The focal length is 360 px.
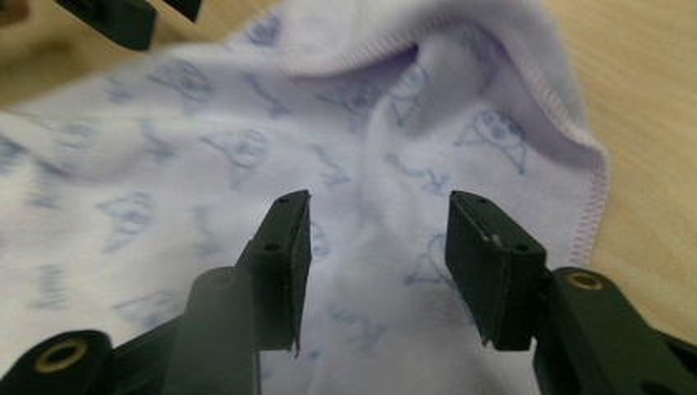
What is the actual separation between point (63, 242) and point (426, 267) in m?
0.145

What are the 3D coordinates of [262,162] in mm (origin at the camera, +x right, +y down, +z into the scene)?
(-36, -14, 149)

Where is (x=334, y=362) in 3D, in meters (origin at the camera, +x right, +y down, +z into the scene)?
(-0.004, 0.045, 0.097)

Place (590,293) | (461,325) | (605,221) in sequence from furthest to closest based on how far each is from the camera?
(605,221), (461,325), (590,293)

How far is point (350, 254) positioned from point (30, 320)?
117mm

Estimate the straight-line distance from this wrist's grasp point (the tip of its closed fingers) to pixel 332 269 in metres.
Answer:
0.022

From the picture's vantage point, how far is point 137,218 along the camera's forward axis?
0.145 meters

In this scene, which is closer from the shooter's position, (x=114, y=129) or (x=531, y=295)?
(x=531, y=295)

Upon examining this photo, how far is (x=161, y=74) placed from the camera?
0.560ft

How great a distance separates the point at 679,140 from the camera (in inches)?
5.54

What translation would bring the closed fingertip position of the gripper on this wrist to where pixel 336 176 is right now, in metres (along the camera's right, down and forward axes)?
(-0.013, -0.014, 0.029)

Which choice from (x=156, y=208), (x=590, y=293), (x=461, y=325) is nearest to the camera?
(x=590, y=293)

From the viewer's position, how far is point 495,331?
0.240 feet

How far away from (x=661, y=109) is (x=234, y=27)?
222 mm

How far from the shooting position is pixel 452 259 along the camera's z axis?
0.092 meters

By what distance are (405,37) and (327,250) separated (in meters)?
0.084

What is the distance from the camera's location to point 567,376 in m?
0.061

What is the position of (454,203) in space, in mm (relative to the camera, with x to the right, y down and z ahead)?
(27, 2, 91)

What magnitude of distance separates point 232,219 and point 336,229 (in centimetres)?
4.0

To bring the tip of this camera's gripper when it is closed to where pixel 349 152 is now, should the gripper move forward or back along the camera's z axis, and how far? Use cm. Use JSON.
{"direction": "forward", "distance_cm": 3.7}

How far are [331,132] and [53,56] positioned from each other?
206mm

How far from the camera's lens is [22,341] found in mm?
123

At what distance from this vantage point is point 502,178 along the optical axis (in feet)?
0.405

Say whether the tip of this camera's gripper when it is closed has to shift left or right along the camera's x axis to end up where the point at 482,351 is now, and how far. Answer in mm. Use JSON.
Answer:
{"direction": "right", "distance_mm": 26}

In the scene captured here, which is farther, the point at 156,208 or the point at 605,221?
the point at 156,208

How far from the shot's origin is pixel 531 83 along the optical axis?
4.77 inches

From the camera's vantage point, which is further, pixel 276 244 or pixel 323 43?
pixel 323 43
